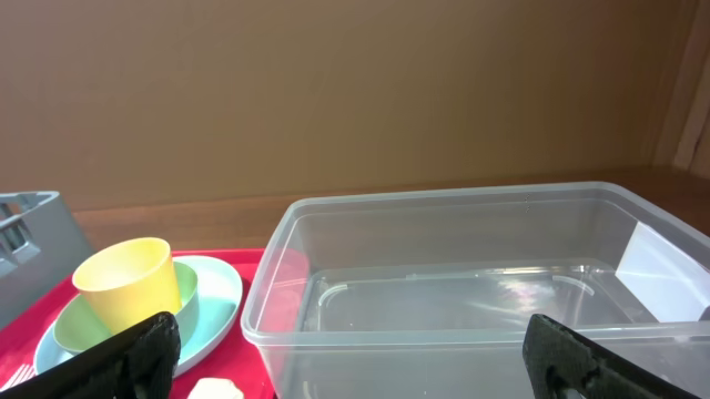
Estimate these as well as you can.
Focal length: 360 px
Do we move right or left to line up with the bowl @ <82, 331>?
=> To bring the tool in line with the bowl @ <82, 331>, nudge it left.
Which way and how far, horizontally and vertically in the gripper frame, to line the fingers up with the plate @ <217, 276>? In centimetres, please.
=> The in-plane displacement from the gripper axis to the plate @ <217, 276> amounts to 15 centimeters left and 17 centimeters down.
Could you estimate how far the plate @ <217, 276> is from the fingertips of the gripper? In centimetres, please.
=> Right now, the plate is 34 centimeters from the gripper tips.
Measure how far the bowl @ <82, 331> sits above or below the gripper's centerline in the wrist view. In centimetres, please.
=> In the gripper frame, the vertical correction needed to align with the bowl @ <82, 331> is 16 centimeters down.
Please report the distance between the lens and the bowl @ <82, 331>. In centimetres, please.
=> The bowl @ <82, 331> is at a depth of 30 centimeters.
